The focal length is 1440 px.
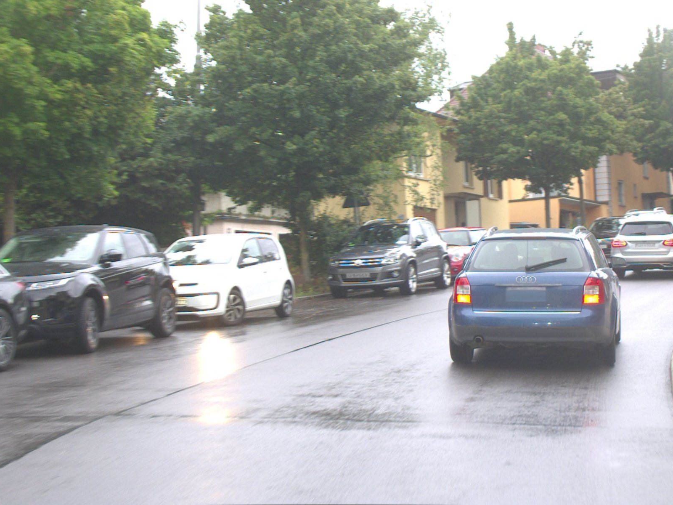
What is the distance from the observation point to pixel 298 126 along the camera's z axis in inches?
1304

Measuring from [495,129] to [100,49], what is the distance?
3441 centimetres

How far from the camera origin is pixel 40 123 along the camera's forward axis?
2123cm

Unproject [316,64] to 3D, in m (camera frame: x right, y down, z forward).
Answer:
(-0.43, -4.11, 31.76)

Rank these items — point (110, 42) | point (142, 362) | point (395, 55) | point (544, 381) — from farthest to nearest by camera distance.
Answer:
point (395, 55) > point (110, 42) > point (142, 362) > point (544, 381)

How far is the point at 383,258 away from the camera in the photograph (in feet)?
100

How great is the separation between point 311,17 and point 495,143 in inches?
999

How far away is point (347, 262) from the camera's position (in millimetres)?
31127

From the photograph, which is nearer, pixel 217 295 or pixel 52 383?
pixel 52 383

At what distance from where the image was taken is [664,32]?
7364 centimetres

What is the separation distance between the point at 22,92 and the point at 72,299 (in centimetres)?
433

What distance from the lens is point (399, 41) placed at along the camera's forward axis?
3348cm

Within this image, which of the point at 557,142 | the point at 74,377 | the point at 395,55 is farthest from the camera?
the point at 557,142

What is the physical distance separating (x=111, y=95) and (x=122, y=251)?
4.22 metres

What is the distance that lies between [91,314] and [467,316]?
5.32 meters

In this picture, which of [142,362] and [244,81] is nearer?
[142,362]

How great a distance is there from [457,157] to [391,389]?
144 feet

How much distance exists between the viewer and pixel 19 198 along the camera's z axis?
25565 millimetres

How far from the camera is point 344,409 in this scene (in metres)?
11.9

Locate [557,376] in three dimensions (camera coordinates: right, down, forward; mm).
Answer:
(2187, 1218, 14276)

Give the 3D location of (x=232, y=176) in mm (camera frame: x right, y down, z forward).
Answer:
(-2415, -1748, 33539)

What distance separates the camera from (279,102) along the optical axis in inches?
1225
